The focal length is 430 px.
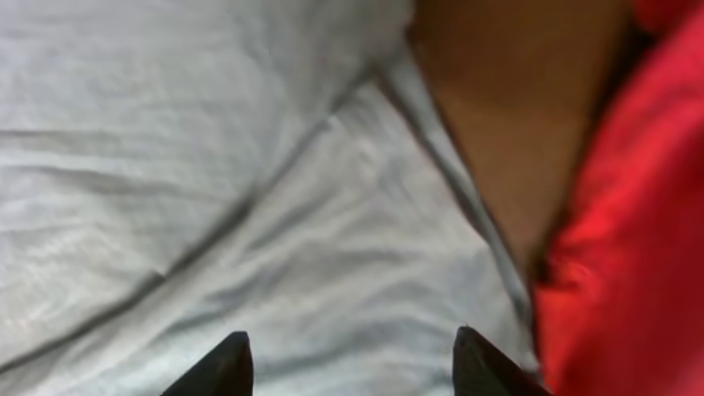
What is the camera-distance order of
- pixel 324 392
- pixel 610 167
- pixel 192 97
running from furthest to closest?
pixel 324 392 → pixel 192 97 → pixel 610 167

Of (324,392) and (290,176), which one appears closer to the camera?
(290,176)

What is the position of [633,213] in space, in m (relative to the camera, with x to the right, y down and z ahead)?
(0.102, 0.006, 0.155)

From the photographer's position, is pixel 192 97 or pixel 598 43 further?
pixel 192 97

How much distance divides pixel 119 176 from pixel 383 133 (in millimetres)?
114

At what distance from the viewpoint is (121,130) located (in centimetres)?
17.8

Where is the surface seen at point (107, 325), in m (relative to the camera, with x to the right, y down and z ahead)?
(-0.118, 0.062, 0.205)

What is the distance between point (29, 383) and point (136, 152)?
0.475 ft

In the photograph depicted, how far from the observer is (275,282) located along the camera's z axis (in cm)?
18.9

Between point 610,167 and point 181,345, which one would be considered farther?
point 181,345

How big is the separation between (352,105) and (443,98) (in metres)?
0.034

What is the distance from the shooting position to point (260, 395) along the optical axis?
20.5cm

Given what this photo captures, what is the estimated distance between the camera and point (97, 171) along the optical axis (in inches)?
7.25

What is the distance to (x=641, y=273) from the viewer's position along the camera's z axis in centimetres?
15.1

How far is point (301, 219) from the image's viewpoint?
0.590ft

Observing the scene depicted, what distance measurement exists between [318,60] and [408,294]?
102 mm

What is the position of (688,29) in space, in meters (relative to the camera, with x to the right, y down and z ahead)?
(0.100, -0.050, 0.128)

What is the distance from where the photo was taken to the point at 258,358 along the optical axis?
0.200 meters

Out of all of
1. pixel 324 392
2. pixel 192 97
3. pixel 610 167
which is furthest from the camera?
pixel 324 392

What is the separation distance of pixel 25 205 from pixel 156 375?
10.0 centimetres

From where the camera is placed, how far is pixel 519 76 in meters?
0.157

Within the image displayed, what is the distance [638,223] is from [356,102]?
11.2 cm

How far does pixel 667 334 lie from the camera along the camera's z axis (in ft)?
0.459
